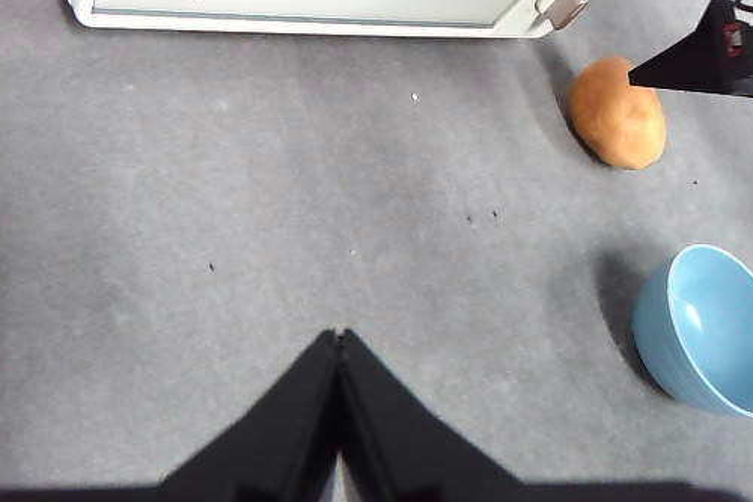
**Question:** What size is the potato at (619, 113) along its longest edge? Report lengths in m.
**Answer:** Around 0.093 metres

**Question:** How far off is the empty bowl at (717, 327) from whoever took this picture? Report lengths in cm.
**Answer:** Around 51.3 centimetres

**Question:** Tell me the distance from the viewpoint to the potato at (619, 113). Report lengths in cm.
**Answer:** Around 52.8 centimetres

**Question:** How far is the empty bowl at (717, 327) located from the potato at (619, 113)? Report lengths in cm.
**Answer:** Around 17.6 centimetres

